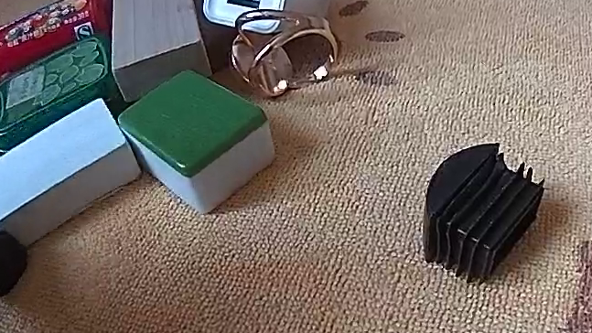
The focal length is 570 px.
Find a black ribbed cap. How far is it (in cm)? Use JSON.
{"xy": [481, 212], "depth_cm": 12.3}
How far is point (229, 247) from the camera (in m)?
0.14
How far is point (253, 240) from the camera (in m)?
0.14
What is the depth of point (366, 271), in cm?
13.6
